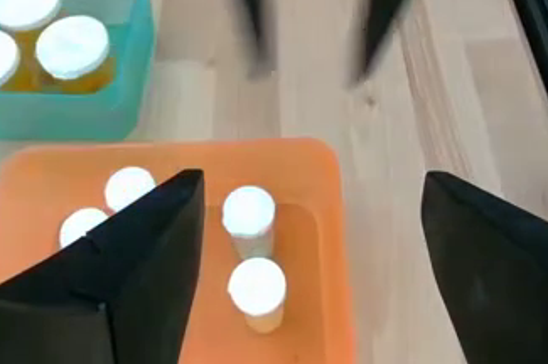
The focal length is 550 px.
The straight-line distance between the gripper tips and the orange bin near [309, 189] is 22.0 centimetres.
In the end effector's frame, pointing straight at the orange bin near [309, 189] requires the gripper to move down.
